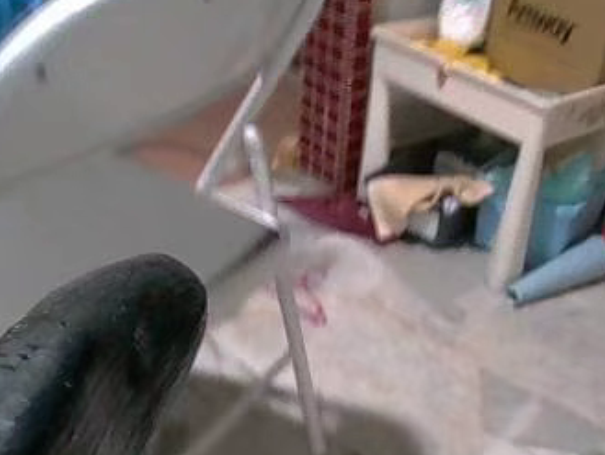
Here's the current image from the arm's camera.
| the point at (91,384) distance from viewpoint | 7.1 centimeters |
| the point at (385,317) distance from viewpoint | 136.6 centimeters |
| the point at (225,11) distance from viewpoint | 61.5 centimeters |
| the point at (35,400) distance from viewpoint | 6.5 centimeters |
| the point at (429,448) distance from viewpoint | 109.0 centimeters |
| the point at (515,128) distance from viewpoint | 130.4 centimeters |
